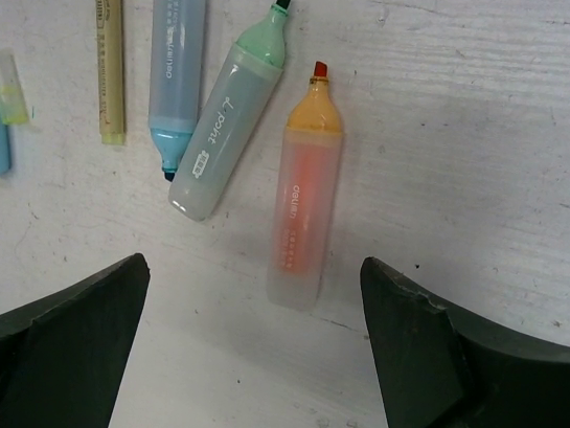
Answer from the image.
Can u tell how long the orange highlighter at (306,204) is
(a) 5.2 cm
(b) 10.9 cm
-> (b)
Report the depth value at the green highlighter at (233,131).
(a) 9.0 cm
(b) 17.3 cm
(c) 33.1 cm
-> (b)
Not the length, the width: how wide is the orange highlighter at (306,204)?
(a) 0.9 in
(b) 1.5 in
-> (a)
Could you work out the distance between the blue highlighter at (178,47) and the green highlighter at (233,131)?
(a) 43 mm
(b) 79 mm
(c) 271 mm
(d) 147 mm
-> (a)
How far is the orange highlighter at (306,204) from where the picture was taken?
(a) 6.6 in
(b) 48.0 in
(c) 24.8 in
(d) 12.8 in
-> (a)
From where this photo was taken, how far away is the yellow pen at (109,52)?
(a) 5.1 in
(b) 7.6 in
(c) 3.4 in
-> (b)
